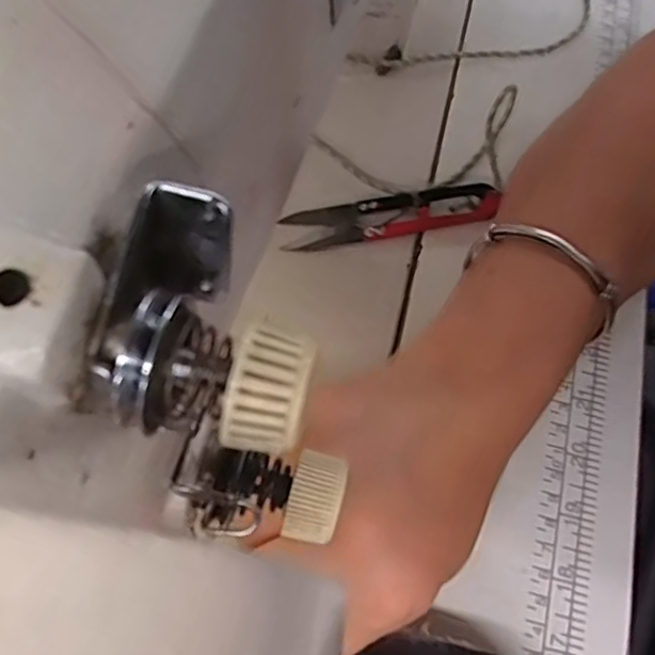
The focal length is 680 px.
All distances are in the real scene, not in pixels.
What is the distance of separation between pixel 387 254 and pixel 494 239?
63mm

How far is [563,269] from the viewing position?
257 mm

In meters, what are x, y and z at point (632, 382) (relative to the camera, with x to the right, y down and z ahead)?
(0.139, 0.025, 0.309)

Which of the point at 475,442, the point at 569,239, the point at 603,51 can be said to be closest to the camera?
the point at 475,442

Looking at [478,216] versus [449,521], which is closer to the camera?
[449,521]

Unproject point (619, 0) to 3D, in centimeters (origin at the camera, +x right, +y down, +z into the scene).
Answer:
(17.2, -19.3, 38.6)

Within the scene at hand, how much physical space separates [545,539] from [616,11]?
30.0cm

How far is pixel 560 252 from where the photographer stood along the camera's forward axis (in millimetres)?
260

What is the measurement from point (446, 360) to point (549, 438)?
84 millimetres

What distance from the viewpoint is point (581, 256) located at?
10.26 inches

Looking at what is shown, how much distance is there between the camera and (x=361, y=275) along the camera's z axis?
31.9cm

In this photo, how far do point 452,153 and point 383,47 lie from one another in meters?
0.066

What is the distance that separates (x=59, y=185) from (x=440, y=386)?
0.177m

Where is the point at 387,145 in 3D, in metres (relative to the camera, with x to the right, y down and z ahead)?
(0.031, -0.093, 0.343)

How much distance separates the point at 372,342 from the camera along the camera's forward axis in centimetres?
30.5

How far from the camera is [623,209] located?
26.7 cm

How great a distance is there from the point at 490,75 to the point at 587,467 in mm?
210

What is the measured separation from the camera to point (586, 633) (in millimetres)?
270

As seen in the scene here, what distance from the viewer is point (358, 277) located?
1.046 feet

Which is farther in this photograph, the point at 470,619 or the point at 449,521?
the point at 470,619

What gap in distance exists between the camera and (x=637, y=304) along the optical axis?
0.303m

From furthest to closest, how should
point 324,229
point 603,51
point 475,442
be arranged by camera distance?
point 603,51
point 324,229
point 475,442

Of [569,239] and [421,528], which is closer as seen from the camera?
[421,528]
